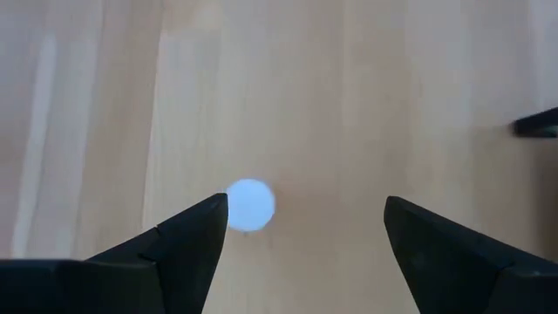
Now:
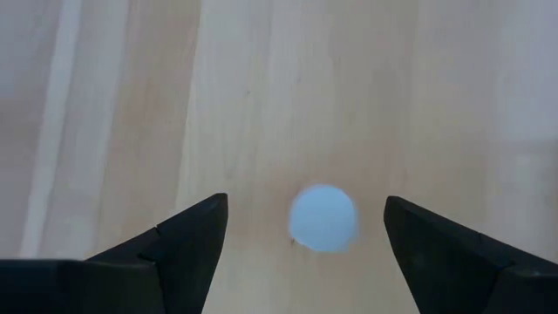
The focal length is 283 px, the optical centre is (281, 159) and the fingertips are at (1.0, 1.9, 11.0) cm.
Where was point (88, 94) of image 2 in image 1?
[64, 125]
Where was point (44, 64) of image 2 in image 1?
[26, 103]
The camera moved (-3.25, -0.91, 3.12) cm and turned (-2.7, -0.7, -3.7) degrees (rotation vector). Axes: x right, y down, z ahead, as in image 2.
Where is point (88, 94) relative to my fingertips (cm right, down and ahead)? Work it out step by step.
Same point in image 1: (64, 125)
Lens distortion: small, but there's too little parallax to triangulate reliably
Depth by eye ≈ 18.1 cm
Right of the camera ≈ -12.5 cm
Down from the camera ≈ -4.2 cm
From the fingertips = (right, down, depth) - fingertips = (-12.5, -4.2, 18.1) - (1.0, 1.9, 11.0) = (-13.5, -6.1, 7.1) cm
Would closing now pinch that exact spot? no
